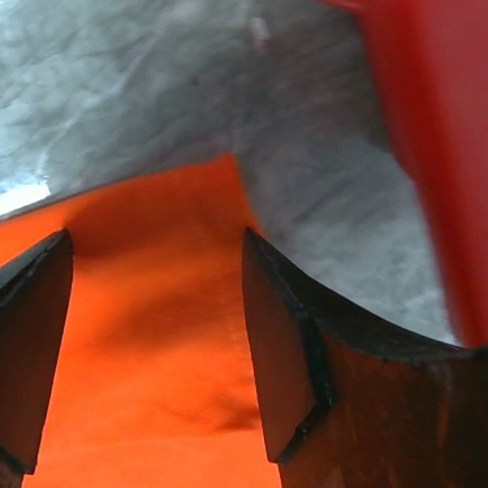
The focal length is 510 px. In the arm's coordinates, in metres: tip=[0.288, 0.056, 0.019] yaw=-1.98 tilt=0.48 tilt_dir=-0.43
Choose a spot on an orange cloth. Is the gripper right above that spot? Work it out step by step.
Orange cloth: at (152, 418)
Spot straight below the gripper: (155, 229)
Error right in the image ≈ -0.003 m
Error up in the image ≈ -0.071 m
Image right, in the arm's axes = (cos(yaw), sin(yaw)) = (cos(-1.98), sin(-1.98)) = (-0.398, -0.917)
Image up, in the arm's axes = (-sin(yaw), cos(yaw)) = (0.917, -0.398)
Move = error right · image right + error up · image up = -0.003 · (-0.398, -0.917) + (-0.071) · (0.917, -0.398) = (-0.064, 0.031) m
Goal = tip + move = (0.288, 0.056) + (-0.064, 0.031) = (0.224, 0.087) m
Length of the move = √((-0.064)² + 0.031²) = 0.071 m
Lined up (within 0.02 m)? 0.071 ≥ 0.02, so no
